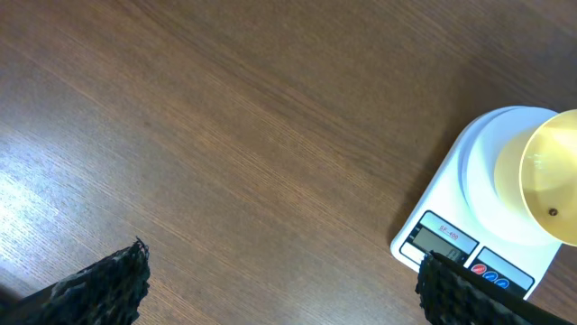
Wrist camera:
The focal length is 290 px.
> By how much, and which way, is the scale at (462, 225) off to the side of the gripper?
A: right 18.3 centimeters B: left 18.3 centimeters
A
> From the fingertips, how far forward (along the gripper axis) is the scale?
A: 30.3 centimeters B: 17.7 centimeters C: 10.4 centimeters
B
